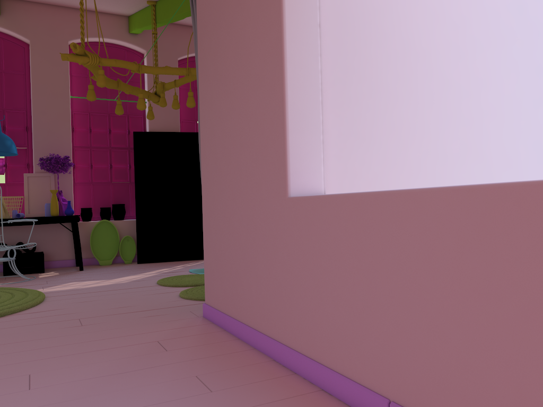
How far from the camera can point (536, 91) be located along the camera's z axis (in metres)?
3.60

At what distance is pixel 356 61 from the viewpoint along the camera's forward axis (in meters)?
2.83

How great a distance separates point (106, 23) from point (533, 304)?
803 cm

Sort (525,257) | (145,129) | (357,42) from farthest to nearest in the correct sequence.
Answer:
(145,129)
(357,42)
(525,257)

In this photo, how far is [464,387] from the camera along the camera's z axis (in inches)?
59.6

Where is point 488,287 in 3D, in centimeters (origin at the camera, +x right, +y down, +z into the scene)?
(66, 24, 143)

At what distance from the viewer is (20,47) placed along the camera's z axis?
7.37m

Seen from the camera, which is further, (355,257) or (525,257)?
(355,257)

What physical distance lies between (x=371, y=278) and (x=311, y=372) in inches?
27.4

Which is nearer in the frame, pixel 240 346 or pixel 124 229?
pixel 240 346

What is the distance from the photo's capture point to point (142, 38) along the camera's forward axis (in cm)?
801

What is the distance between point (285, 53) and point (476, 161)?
65.0 inches

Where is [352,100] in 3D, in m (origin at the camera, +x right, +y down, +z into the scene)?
(0.49, -0.65, 2.81)

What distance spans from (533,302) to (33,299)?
174 inches

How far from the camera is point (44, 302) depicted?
4.59 meters

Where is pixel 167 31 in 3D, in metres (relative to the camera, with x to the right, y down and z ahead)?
(-1.81, -3.11, 8.21)

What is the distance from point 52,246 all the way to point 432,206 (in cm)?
701

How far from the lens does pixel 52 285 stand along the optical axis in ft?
18.5

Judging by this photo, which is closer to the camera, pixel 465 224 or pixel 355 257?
pixel 465 224

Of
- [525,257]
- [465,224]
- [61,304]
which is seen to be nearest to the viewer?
[525,257]

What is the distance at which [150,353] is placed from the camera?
9.40ft

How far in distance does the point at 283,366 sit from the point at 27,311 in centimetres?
274

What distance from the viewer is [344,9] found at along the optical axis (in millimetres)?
2790
